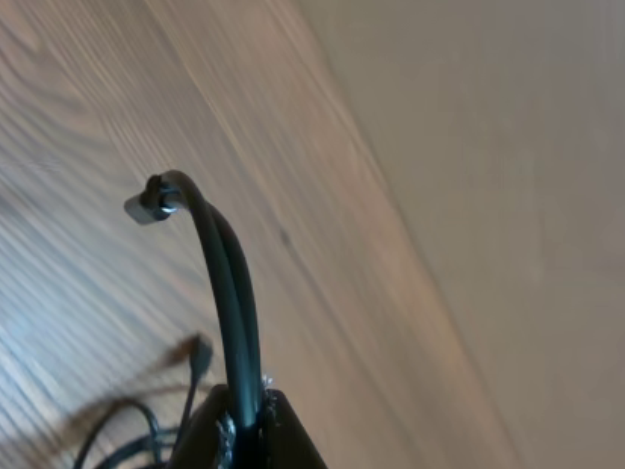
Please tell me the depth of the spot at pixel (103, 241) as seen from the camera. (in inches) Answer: Close to 11.6 inches.
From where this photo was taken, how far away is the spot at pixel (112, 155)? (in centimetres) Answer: Depth: 30.6 centimetres.
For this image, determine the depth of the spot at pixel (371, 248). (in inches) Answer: I'd estimate 20.1 inches.
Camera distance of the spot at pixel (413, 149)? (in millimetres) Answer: I'd say 510 millimetres.
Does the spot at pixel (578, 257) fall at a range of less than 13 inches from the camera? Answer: Nope
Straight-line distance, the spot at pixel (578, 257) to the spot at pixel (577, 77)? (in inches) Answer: Roughly 7.0 inches in a straight line.
